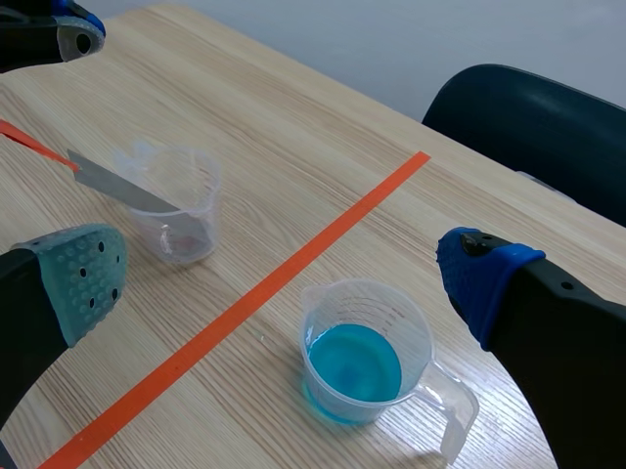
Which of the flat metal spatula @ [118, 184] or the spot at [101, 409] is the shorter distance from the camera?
spot at [101, 409]
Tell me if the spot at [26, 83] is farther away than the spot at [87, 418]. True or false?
true
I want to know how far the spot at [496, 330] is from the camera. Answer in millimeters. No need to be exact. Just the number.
92
